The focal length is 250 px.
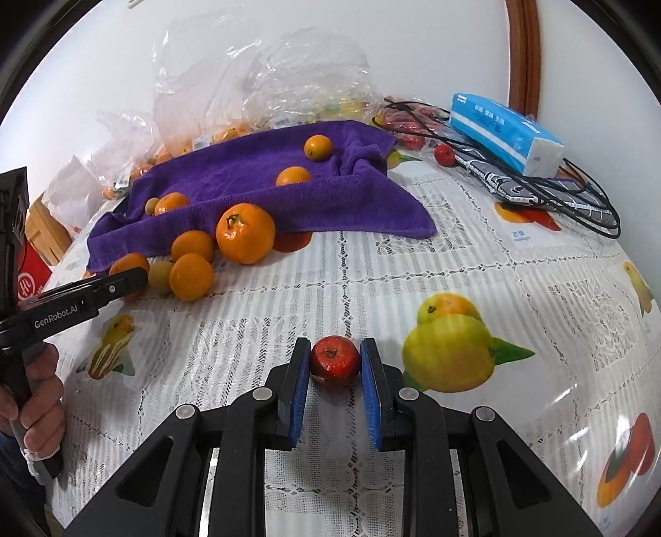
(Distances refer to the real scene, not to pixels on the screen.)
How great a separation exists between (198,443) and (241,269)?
140mm

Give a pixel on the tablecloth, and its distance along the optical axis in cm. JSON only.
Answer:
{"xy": [413, 269], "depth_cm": 16.1}

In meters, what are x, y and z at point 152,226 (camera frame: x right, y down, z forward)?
(-0.167, -0.050, 0.185)

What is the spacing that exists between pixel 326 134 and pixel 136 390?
1.156 ft

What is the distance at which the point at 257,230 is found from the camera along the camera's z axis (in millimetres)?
161

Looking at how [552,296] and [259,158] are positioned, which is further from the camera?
[259,158]

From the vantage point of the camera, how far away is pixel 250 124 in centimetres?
33.8

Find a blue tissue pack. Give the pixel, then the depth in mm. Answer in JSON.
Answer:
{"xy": [504, 134], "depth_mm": 213}

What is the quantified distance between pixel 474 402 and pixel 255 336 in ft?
0.403

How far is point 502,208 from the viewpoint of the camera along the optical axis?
190 mm

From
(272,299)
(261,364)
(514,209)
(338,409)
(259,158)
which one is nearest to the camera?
(338,409)

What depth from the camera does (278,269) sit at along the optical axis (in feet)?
0.574

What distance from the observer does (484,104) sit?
0.754 feet

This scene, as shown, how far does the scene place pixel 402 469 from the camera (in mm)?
83

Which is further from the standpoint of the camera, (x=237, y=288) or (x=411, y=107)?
(x=411, y=107)

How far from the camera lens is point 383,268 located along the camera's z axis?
0.165 meters

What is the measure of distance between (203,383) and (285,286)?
8.0cm

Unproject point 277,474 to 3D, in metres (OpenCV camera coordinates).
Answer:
(-0.025, 0.084, 0.085)

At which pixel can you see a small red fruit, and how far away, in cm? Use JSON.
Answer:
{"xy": [445, 154], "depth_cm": 25.4}

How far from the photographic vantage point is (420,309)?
141mm
